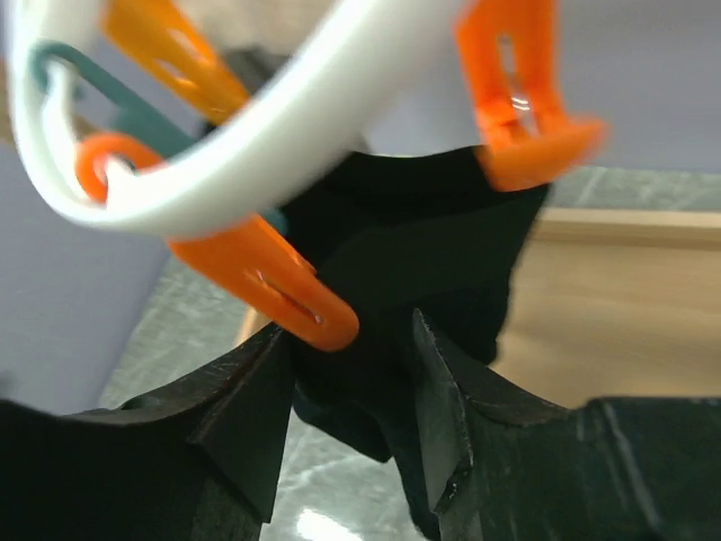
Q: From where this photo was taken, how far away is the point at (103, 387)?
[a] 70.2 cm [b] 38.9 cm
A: a
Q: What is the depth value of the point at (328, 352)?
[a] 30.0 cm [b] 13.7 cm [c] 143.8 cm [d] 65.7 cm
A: b
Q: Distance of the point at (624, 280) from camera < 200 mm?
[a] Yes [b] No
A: b
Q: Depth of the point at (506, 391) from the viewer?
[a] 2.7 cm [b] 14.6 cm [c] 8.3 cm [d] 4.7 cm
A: c
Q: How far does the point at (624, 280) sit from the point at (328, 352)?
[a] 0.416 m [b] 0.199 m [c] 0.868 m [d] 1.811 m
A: a
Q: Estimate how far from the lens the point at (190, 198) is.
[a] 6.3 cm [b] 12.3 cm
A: a
